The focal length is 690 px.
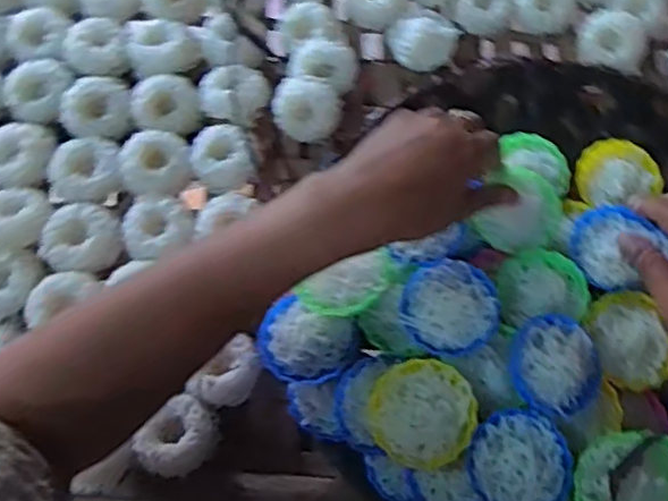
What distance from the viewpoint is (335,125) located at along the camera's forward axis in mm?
550

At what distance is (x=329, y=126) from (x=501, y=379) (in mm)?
240

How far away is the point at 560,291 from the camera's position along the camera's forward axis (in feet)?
1.45

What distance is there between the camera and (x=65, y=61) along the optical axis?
1.929 feet

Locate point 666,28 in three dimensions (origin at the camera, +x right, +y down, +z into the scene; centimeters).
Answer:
(27.9, -18.6, 52.8)

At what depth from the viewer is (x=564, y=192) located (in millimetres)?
490

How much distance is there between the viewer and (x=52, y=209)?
54.4 cm

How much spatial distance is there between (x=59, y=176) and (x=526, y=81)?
367mm

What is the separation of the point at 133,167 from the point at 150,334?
196 mm

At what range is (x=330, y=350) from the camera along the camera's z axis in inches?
18.00

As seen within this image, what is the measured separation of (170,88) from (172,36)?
0.05m

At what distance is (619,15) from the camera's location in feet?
1.71

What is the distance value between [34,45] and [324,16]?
0.23 meters

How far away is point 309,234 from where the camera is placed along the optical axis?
386 millimetres

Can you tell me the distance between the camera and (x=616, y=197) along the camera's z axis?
18.99 inches

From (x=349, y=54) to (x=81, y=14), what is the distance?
0.23 metres

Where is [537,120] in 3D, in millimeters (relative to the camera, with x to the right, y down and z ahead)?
(168, -107, 541)

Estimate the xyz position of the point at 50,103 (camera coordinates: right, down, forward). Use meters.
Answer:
(-0.211, -0.116, 0.571)
